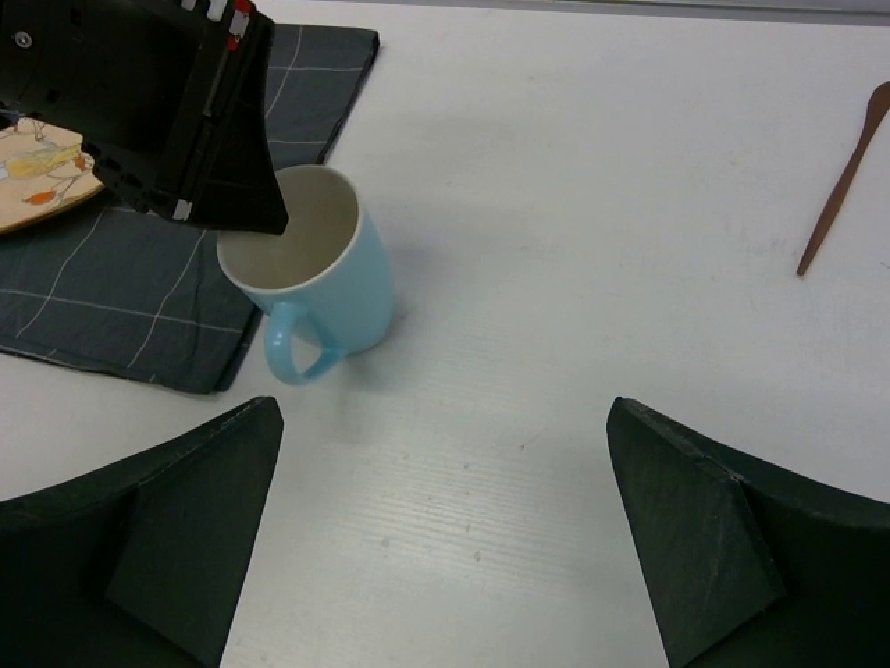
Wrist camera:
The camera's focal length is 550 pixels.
### Please report the left/right offset of the slim copper-coloured utensil handle located at (869, 131) from the gripper.
Options: left by 31 centimetres | right by 31 centimetres
right by 31 centimetres

### Work out how far the slim copper-coloured utensil handle located at (869, 131) is from the camera's viewpoint.
Options: 82 centimetres | 40 centimetres
40 centimetres

### how far is the hand from the light blue mug located at (320, 279) at the finger tips
Options: 3 centimetres | 14 centimetres | 7 centimetres
14 centimetres

